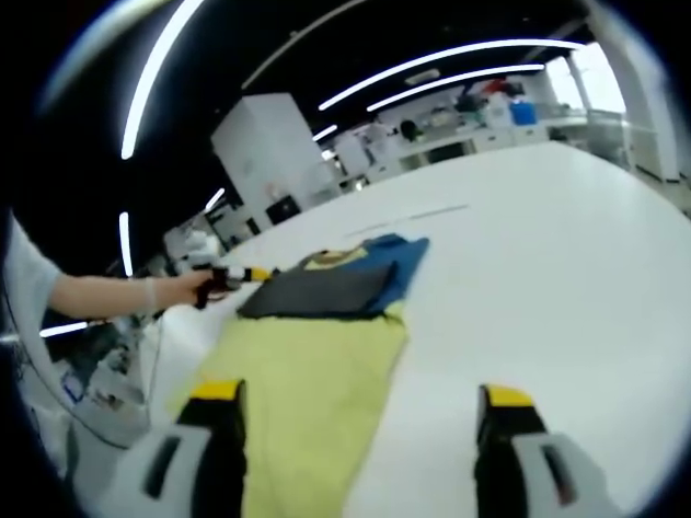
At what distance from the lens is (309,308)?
0.295 metres

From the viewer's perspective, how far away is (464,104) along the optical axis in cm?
414.0

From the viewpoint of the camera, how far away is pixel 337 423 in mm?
137

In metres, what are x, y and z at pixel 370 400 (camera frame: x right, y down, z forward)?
(0.018, 0.103, 0.145)

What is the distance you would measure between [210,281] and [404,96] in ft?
21.354

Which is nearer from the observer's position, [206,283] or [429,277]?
[429,277]

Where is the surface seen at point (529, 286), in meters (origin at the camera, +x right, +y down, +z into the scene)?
(0.166, 0.021, 0.158)

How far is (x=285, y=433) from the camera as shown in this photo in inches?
5.67

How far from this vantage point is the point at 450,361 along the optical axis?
0.475 feet

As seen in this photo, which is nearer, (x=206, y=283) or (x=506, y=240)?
(x=506, y=240)

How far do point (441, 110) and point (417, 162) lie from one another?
3.793 meters

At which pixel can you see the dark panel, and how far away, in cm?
(320, 292), 32.0 cm

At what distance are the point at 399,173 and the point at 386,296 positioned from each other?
2.234 m

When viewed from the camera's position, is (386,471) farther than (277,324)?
No

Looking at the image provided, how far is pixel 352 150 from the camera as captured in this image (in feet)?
7.672

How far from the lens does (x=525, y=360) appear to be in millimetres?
109

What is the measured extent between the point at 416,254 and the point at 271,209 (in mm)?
2747

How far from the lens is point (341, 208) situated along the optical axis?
0.868m
